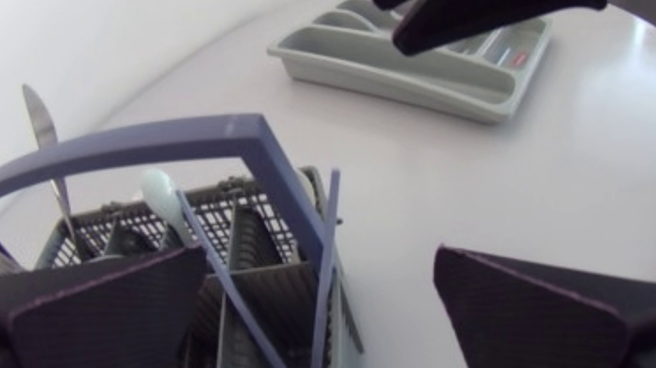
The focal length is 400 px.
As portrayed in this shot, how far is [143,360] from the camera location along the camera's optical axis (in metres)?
0.07

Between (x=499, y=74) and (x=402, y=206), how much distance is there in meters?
0.21

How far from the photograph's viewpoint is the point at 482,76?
456mm

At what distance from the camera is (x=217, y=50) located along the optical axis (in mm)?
747

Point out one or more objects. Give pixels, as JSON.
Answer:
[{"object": "drawer organizer", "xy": [429, 60]}]

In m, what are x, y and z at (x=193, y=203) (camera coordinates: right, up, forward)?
(-0.093, -0.014, 0.265)

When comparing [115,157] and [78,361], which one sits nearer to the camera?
[78,361]

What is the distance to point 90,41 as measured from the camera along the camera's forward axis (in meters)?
0.59

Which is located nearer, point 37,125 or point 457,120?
point 37,125

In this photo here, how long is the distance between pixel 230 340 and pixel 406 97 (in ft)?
1.18

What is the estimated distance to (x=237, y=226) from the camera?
0.25m

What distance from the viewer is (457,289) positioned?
98mm

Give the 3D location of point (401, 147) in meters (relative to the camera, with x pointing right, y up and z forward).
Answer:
(0.080, 0.040, 0.429)

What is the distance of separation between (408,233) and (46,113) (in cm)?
31.7

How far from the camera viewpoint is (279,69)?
62.4cm

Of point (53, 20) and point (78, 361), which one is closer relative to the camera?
point (78, 361)

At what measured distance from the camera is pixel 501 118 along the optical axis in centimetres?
38.9

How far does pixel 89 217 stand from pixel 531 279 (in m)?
0.30
